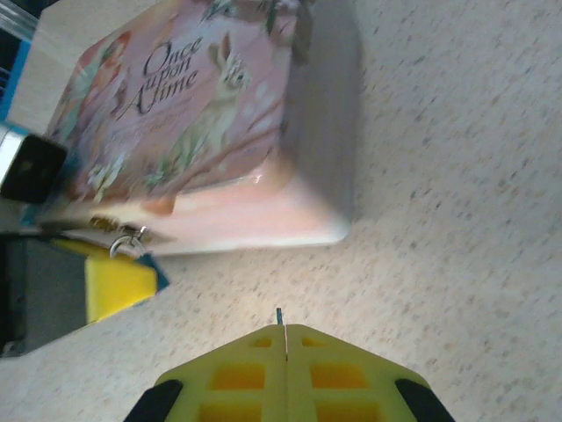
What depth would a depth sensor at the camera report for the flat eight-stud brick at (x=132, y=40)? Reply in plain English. I don't see a flat eight-stud brick.
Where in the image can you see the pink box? (x=202, y=123)
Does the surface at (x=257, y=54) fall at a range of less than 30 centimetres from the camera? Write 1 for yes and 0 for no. 1
